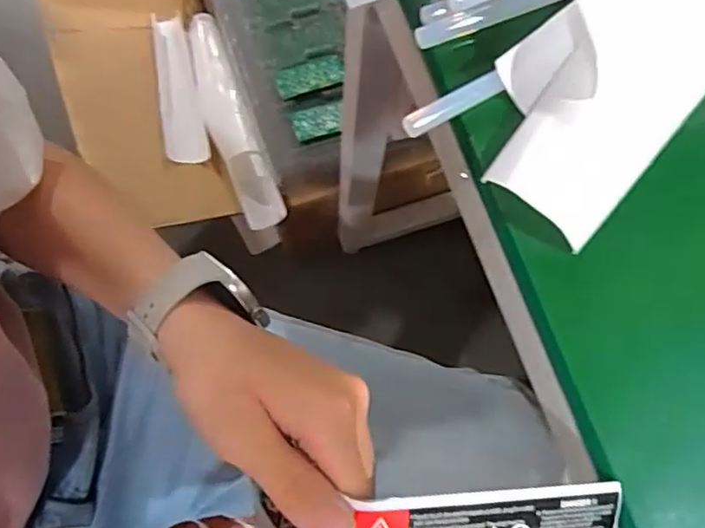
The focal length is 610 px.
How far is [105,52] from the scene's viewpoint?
872mm

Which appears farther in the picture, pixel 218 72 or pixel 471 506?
pixel 218 72

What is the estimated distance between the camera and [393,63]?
55.9cm

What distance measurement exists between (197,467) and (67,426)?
103 mm

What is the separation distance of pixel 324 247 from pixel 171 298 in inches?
32.03

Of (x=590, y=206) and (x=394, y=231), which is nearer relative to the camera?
(x=590, y=206)

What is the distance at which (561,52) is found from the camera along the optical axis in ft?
1.016

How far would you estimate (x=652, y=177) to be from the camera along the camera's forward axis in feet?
1.477

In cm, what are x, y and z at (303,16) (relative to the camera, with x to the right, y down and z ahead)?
(-7.0, -35.8, 88.1)

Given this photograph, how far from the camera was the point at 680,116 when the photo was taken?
1.020ft

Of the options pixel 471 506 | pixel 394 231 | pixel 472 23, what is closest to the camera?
pixel 471 506

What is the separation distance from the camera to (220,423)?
0.806 ft

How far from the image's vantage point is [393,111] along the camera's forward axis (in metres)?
0.614

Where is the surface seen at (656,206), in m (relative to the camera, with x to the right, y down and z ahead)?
(0.228, -0.043, 0.462)

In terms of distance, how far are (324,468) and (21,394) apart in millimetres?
181

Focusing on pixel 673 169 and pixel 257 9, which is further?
pixel 257 9

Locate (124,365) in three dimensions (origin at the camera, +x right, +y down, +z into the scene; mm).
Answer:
(-164, 73, 443)

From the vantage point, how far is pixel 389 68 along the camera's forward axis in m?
0.566

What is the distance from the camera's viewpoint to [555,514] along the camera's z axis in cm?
26.4

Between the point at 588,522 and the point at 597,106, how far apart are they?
189 mm

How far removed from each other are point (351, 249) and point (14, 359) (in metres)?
0.795

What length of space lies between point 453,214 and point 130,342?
0.699 meters

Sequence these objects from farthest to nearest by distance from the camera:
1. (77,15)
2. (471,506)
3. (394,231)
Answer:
(394,231)
(77,15)
(471,506)
